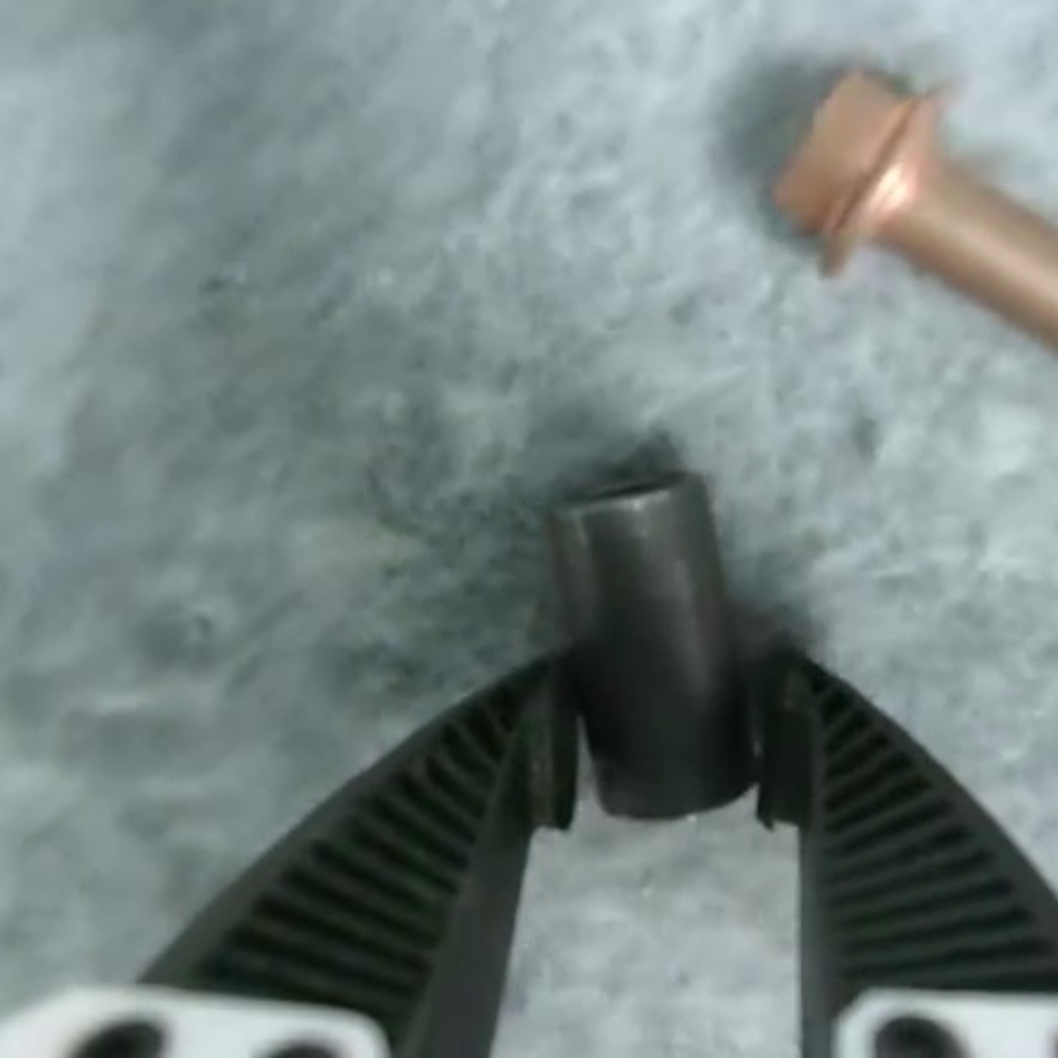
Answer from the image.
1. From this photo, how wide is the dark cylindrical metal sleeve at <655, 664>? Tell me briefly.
0.017 m wide.
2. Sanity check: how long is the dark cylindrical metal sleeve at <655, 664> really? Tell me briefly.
It comes to about 0.034 m.
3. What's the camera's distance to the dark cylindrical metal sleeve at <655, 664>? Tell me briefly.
Depth: 0.106 m.
